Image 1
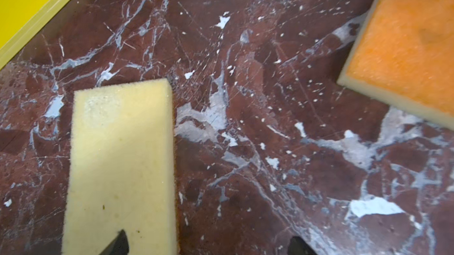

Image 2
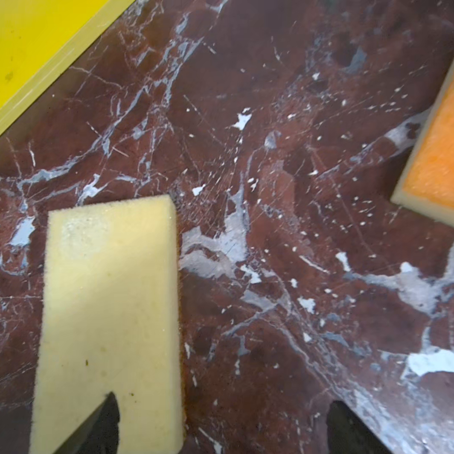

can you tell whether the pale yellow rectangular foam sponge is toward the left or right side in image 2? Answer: left
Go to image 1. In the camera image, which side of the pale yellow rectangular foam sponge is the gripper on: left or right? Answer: right
